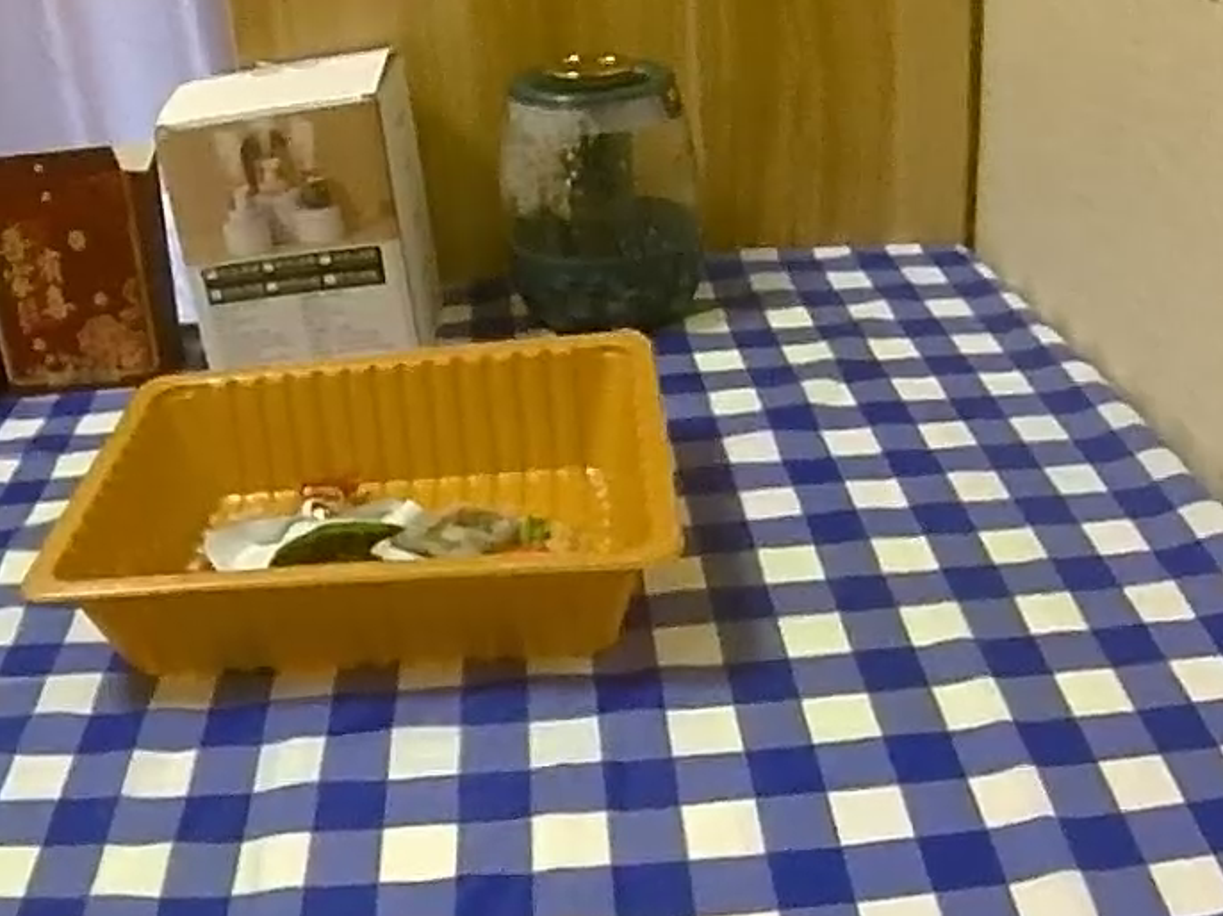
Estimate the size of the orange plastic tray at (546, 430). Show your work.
True span ~ 27.5 cm
Edges: (46, 540), (673, 487)
Span in pixels = sqrt((673 - 46)**2 + (540 - 487)**2) = 629 px
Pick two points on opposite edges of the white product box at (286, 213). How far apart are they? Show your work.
True span ~ 14.8 cm
Edges: (176, 231), (422, 193)
Span in pixels = sqrt((422 - 176)**2 + (231 - 193)**2) = 249 px
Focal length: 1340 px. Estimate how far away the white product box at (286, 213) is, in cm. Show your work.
Distance = focal length * true span / span in pixels = 1340 * 14.8 / 249 = 79.6 cm
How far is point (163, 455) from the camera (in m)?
0.688
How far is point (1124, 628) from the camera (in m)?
0.535
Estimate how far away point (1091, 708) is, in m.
0.496
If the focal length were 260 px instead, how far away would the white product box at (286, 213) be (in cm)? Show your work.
Distance = focal length * true span / span in pixels = 260 * 14.8 / 249 = 15.5 cm
